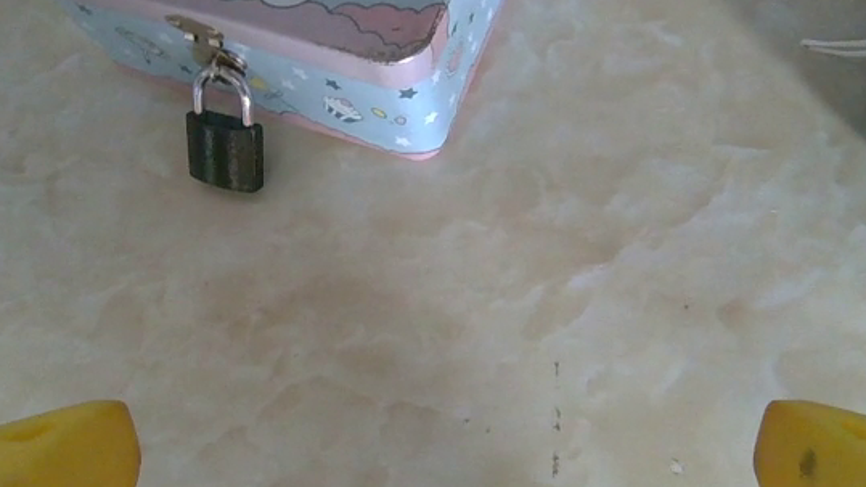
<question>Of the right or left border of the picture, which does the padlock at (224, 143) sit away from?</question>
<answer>right</answer>
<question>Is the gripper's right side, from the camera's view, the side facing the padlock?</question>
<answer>no</answer>
